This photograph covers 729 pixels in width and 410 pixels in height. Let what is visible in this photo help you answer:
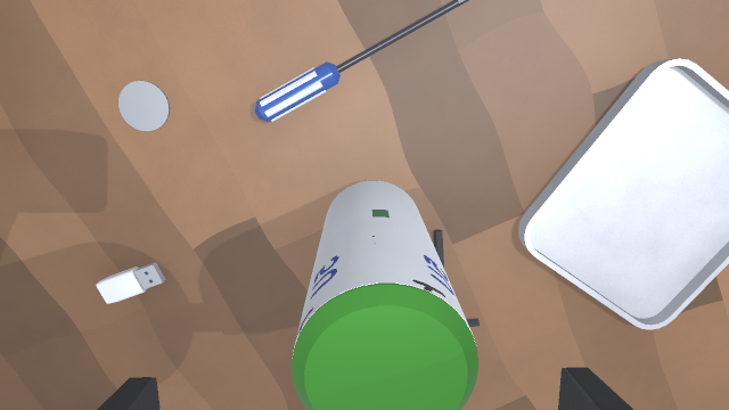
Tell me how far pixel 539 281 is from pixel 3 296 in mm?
316

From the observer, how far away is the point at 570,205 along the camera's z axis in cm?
24.5

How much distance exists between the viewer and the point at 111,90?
9.02 inches

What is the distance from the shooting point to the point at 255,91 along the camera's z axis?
23.0 centimetres

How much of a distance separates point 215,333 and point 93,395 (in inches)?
3.64

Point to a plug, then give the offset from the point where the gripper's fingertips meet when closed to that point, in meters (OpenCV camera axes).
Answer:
[130,283], offset (-0.132, -0.001, 0.147)

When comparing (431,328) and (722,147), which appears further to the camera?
(722,147)

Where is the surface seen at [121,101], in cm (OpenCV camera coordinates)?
(-12.6, -5.3, 22.9)

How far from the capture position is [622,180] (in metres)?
0.242

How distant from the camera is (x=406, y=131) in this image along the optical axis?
0.236 metres

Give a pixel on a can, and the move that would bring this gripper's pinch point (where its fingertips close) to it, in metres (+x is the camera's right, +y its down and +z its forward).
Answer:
[381,312], offset (0.005, -0.016, 0.013)

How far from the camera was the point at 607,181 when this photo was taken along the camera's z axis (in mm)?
242

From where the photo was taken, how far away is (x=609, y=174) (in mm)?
241

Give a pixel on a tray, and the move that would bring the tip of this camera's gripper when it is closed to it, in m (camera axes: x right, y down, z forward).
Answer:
(643, 198), offset (0.155, -0.048, 0.142)

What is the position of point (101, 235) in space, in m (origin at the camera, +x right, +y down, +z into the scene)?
(-0.149, 0.017, 0.251)

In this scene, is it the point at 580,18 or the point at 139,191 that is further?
the point at 139,191

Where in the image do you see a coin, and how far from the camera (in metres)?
[144,106], 0.229 metres

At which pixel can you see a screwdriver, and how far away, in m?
(329, 74), 0.216 m

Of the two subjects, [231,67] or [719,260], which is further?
[719,260]

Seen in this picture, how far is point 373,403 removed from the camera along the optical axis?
124 millimetres

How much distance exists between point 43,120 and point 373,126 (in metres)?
0.173

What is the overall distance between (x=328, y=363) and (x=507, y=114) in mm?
169
